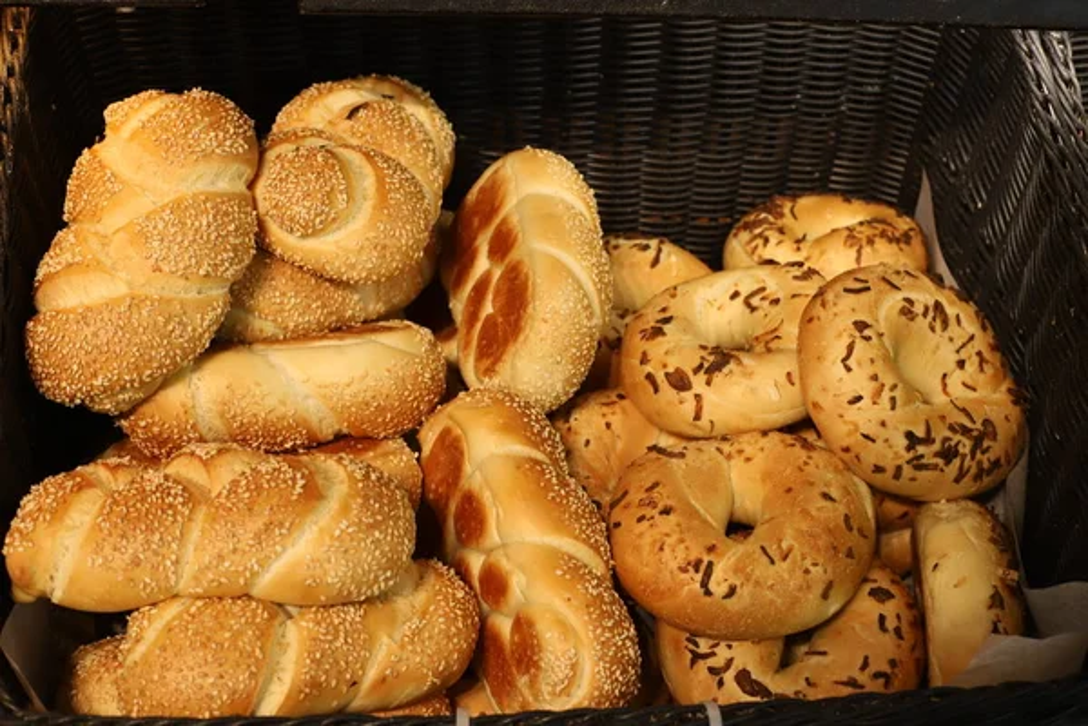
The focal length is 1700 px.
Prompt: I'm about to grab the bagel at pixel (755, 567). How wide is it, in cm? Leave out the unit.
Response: 11.3

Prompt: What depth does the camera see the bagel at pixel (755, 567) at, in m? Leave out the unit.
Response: 0.711

